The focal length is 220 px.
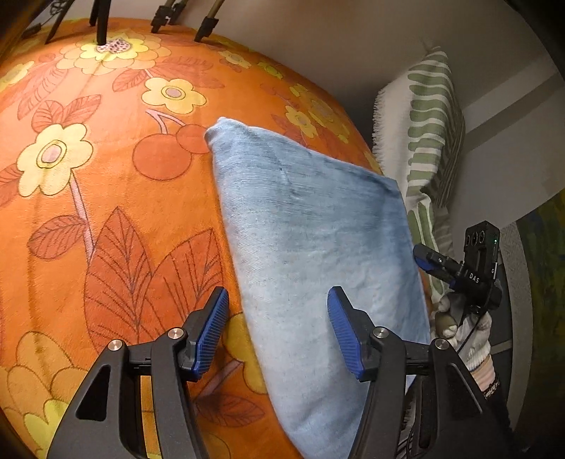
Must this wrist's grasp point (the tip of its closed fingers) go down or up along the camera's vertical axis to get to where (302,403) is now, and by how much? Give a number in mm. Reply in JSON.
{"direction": "down", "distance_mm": 62}

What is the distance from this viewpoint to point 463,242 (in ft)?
3.098

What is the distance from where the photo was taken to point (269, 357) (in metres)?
0.102

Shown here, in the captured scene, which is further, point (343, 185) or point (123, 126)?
point (343, 185)

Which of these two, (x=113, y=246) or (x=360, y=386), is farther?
(x=360, y=386)

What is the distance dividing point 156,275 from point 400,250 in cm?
22.9

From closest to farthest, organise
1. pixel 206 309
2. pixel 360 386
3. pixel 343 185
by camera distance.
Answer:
1. pixel 206 309
2. pixel 360 386
3. pixel 343 185

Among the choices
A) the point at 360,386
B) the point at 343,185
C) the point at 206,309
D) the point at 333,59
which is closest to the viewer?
the point at 206,309

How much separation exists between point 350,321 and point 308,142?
0.248 metres

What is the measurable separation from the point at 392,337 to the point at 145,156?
177mm

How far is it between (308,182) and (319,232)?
0.037 metres

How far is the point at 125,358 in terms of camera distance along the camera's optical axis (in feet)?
0.179

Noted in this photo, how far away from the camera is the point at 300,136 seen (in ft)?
0.880

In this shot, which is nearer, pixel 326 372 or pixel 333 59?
pixel 326 372

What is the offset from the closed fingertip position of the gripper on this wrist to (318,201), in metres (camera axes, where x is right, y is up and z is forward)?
(0.029, 0.058, 0.022)

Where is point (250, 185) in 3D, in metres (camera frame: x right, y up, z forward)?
(-0.016, 0.027, 0.122)

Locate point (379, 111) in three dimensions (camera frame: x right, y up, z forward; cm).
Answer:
(27.7, 33.4, 47.6)

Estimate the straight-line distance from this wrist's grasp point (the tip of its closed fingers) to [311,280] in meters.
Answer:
0.021

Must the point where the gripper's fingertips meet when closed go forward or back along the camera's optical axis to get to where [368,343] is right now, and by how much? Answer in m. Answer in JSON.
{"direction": "back", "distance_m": 0.059}

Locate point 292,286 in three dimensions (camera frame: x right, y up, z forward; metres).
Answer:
(0.008, -0.030, 0.116)

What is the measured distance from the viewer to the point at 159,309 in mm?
96

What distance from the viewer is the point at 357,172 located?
0.196 meters

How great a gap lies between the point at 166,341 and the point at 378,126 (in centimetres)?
61.6

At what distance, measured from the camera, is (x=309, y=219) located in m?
0.141

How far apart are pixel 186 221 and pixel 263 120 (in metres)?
0.167

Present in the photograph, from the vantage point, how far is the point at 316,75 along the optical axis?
1.499 ft

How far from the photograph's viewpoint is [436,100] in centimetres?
38.0
